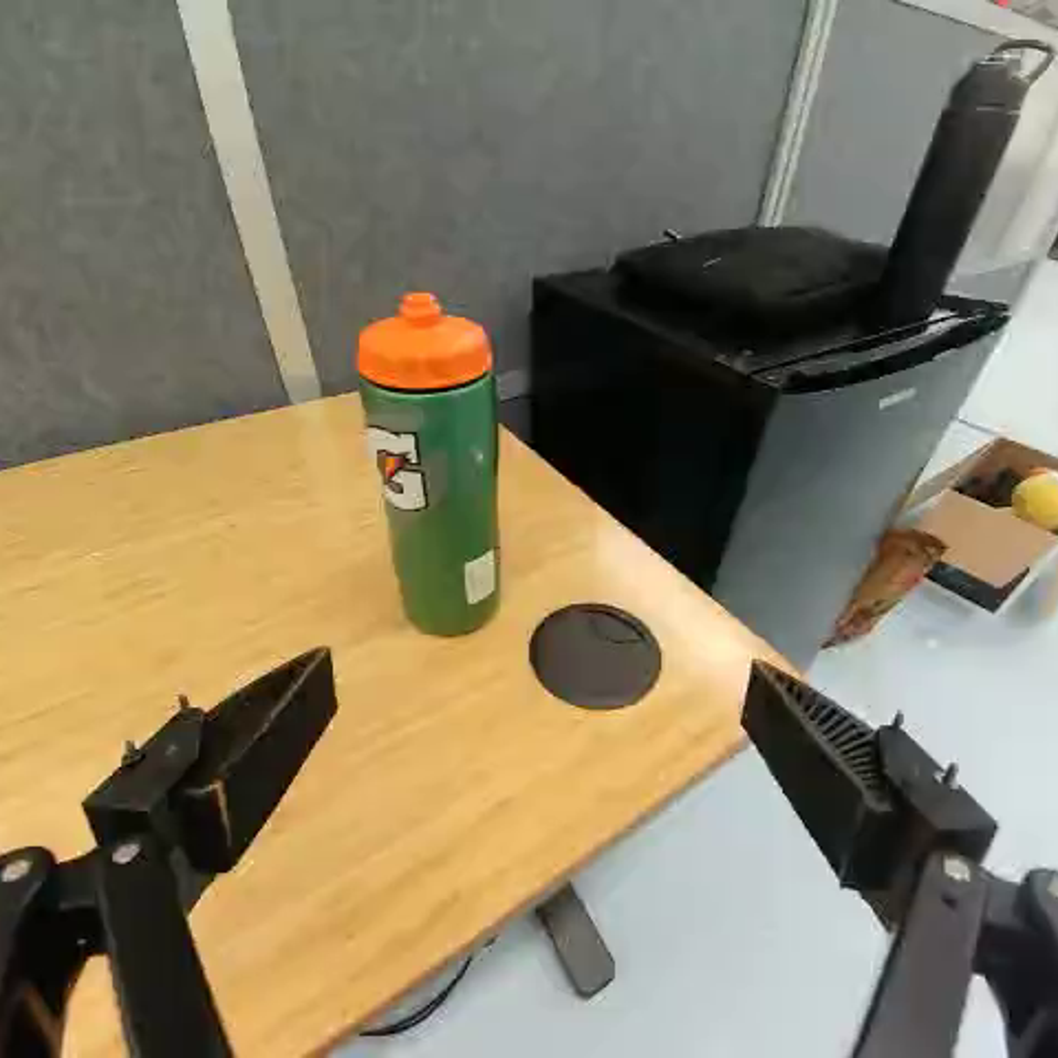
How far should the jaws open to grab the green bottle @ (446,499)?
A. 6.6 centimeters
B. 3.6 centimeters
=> A
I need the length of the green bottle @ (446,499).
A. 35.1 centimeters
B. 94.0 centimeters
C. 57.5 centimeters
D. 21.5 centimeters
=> D
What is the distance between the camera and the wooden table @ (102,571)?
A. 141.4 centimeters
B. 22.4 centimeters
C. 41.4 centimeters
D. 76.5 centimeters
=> C
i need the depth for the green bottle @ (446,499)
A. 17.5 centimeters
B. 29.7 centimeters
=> B
